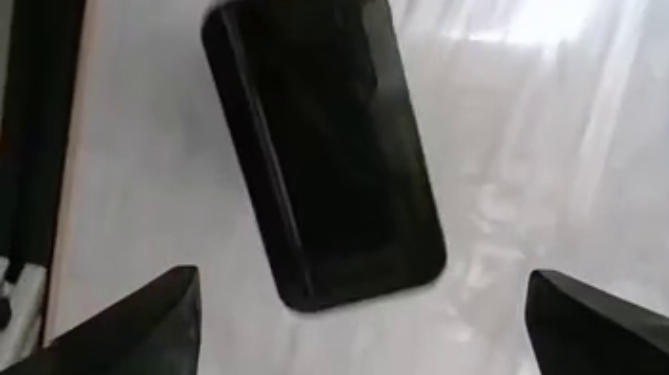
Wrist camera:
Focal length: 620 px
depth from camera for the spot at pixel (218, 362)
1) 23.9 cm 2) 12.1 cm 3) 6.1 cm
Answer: 1
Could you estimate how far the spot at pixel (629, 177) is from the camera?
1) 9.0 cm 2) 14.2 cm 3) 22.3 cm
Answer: 3
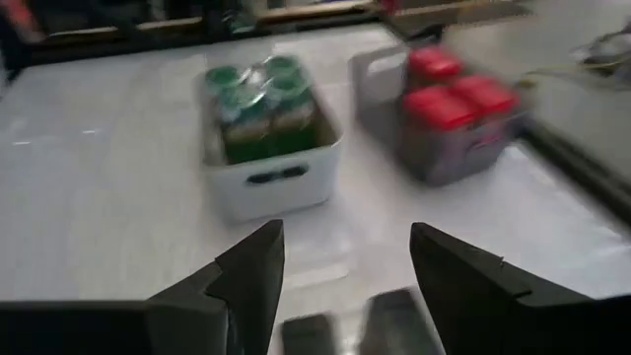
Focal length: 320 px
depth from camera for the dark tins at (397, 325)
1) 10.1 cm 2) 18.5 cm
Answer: 2
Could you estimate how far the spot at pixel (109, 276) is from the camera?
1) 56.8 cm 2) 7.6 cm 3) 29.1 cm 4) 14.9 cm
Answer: 3
